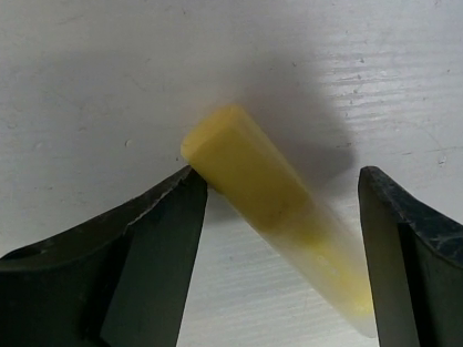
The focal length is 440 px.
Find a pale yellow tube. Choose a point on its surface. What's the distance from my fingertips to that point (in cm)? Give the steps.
Where the fingertips would meet: pixel (280, 174), depth ≈ 14.9 cm
Pale yellow tube: pixel (227, 149), depth ≈ 13.5 cm
Ahead = object depth - fingertip depth = 13.5 - 14.9 = -1.4 cm
Right of the fingertips ≈ -1.6 cm
Down from the fingertips ≈ -0.9 cm
Straight-line distance = √(ahead² + right² + down²) = √((-1.4)² + (-1.6)² + (-0.9)²) = 2.3 cm
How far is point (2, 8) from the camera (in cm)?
12.0
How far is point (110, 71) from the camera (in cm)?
13.2
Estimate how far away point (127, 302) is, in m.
0.085
